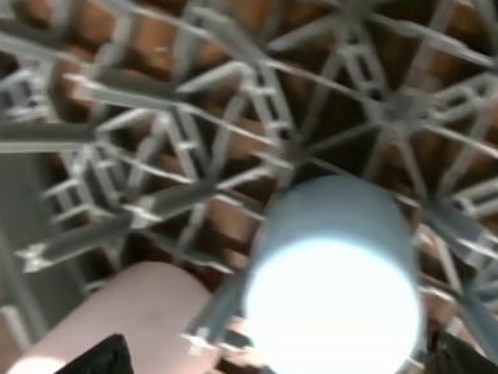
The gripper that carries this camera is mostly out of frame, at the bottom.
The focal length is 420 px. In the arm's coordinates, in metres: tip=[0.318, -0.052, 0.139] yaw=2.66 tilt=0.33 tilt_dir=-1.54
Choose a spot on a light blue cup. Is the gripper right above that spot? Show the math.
Light blue cup: pixel (333, 289)
Going straight down, the gripper lands at: (292, 300)
Error right in the picture: about 0.013 m
Error up in the picture: about 0.005 m
Picture right, in the arm's axes = (cos(yaw), sin(yaw)) = (cos(2.66), sin(2.66)) = (-0.886, 0.463)
Picture up, in the arm's axes = (-sin(yaw), cos(yaw)) = (-0.463, -0.886)
Move = error right * picture right + error up * picture up = 0.013 * (-0.886, 0.463) + 0.005 * (-0.463, -0.886) = (-0.014, 0.002) m
Target = tip + move = (0.318, -0.052) + (-0.014, 0.002) = (0.304, -0.050) m
Length of the move = sqrt((-0.014)^2 + 0.002^2) = 0.014 m
Lined up (within 0.02 m)? 0.014 < 0.02, so yes
